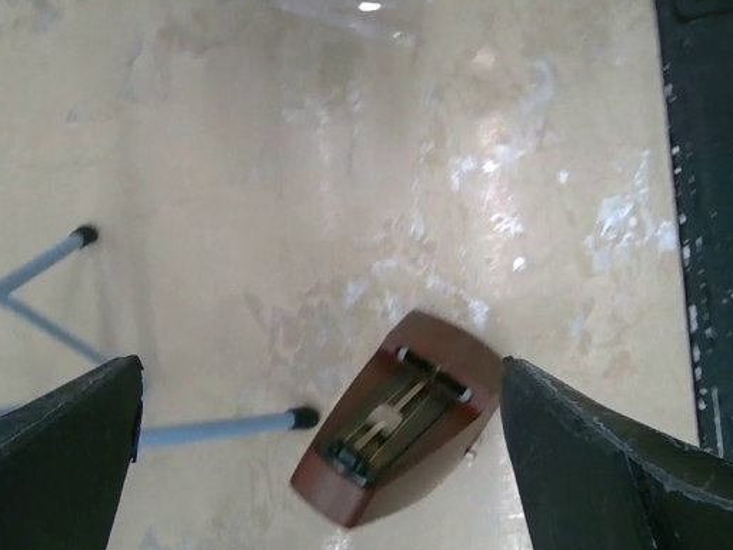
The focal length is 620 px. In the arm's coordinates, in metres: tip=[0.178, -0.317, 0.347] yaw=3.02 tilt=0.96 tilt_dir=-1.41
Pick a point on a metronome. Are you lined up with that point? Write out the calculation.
Metronome: at (400, 419)
Spot straight below the gripper: (504, 327)
Gap right in the image ≈ -0.037 m
Gap up in the image ≈ -0.047 m
Image right, in the arm's axes = (cos(yaw), sin(yaw)) = (cos(3.02), sin(3.02)) = (-0.993, 0.121)
Image up, in the arm's axes = (-sin(yaw), cos(yaw)) = (-0.121, -0.993)
Move = gap right × image right + gap up × image up = -0.037 × (-0.993, 0.121) + (-0.047) × (-0.121, -0.993) = (0.042, 0.042) m
New position = tip + move = (0.178, -0.317) + (0.042, 0.042) = (0.220, -0.275) m
Length of the move = √(0.042² + 0.042²) = 0.059 m
Lined up (within 0.02 m)? 0.059 ≥ 0.02, so no
